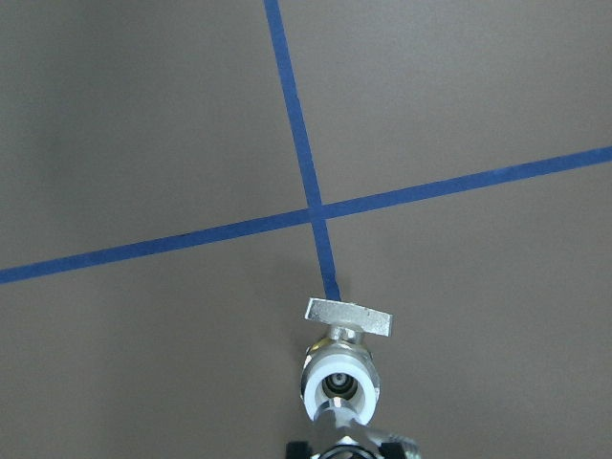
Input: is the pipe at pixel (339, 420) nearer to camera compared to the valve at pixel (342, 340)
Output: yes
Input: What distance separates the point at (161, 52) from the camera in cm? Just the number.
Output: 32.0
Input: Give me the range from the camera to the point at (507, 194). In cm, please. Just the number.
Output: 29.6
